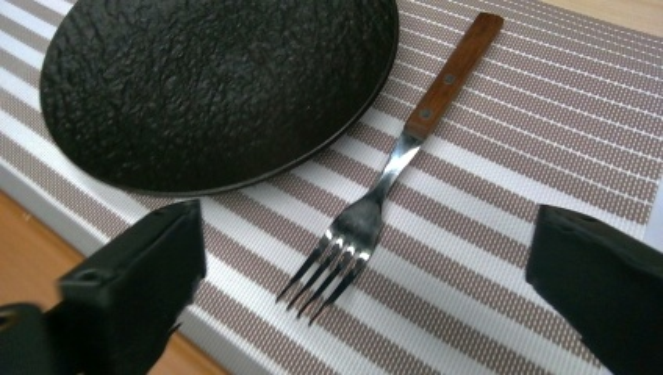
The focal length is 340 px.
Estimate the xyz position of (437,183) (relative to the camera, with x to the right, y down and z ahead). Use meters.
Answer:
(0.054, -0.002, 0.172)

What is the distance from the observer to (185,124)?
189 millimetres

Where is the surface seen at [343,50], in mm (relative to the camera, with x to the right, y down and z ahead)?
(7, -78, 193)

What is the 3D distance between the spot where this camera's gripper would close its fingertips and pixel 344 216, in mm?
54

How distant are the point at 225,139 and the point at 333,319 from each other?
10.4cm

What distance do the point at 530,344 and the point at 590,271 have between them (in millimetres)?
85

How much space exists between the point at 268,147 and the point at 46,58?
15.5 cm

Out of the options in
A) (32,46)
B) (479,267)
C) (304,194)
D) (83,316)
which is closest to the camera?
(83,316)

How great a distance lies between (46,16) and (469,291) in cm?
34.4

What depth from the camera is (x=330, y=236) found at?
16.3 cm

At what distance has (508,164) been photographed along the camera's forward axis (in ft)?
0.56

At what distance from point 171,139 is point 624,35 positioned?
270mm

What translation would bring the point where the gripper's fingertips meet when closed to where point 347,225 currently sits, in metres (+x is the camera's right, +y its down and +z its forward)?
(-0.001, 0.012, 0.051)

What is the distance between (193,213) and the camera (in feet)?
0.27

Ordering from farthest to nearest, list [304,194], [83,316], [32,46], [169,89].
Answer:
[32,46] > [169,89] > [304,194] > [83,316]

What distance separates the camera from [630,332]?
6.5 cm

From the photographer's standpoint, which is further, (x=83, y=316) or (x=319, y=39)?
(x=319, y=39)

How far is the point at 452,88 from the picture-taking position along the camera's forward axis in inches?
7.06

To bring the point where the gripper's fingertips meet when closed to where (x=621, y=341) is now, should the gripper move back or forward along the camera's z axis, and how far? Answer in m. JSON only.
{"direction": "back", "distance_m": 0.045}

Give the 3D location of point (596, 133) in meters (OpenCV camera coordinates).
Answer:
(0.137, -0.028, 0.174)

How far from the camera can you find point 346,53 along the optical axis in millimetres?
191

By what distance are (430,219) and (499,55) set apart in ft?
0.37

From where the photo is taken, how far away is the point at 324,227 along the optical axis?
16.8 cm

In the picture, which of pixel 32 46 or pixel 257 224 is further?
pixel 32 46

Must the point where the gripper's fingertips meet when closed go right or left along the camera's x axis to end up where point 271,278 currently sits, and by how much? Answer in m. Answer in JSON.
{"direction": "left", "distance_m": 0.037}

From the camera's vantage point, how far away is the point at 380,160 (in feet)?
0.59

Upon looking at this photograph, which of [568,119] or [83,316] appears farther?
[568,119]
